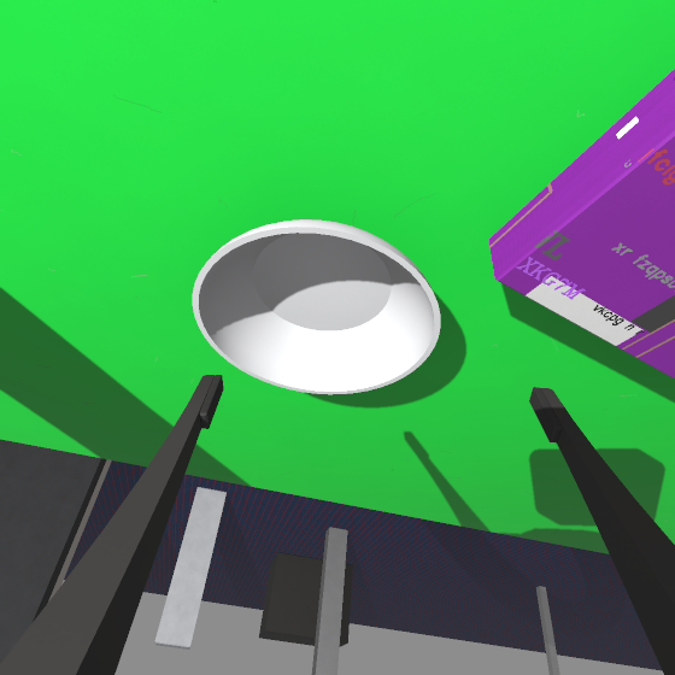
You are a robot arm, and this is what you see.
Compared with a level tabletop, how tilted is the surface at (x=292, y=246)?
approximately 0°
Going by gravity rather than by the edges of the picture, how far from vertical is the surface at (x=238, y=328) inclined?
approximately 37°
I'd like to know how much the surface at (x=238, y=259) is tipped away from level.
approximately 48°
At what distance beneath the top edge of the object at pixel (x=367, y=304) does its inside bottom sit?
approximately 2.3 cm
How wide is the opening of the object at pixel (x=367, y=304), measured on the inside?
approximately 9.3 cm
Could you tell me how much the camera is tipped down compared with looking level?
approximately 39°
